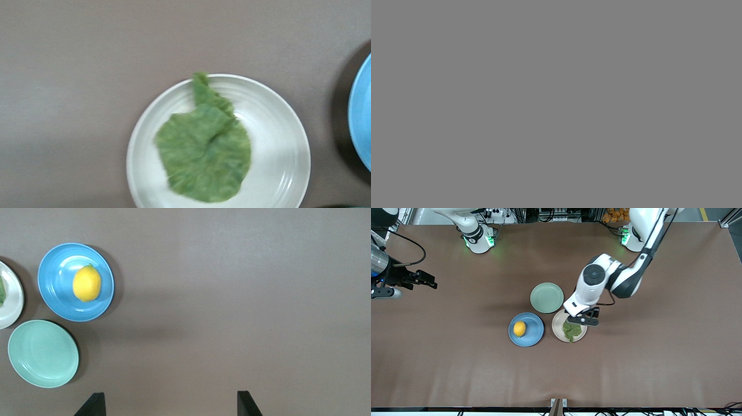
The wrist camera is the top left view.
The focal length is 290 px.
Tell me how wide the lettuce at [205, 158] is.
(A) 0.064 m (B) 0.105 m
B
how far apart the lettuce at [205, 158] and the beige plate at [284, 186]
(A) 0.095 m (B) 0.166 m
A
